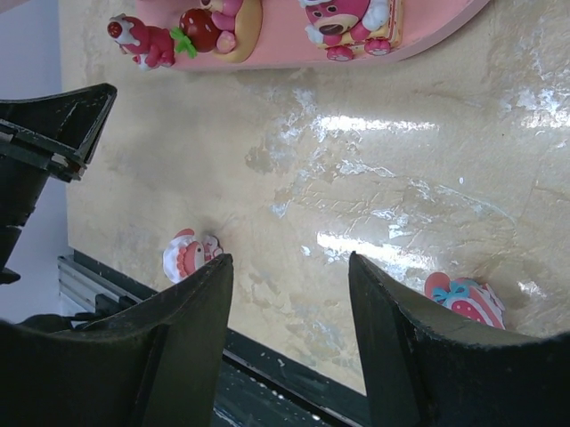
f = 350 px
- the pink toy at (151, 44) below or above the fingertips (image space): Above
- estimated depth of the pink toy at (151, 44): 0.339 m
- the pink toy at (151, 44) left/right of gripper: Left
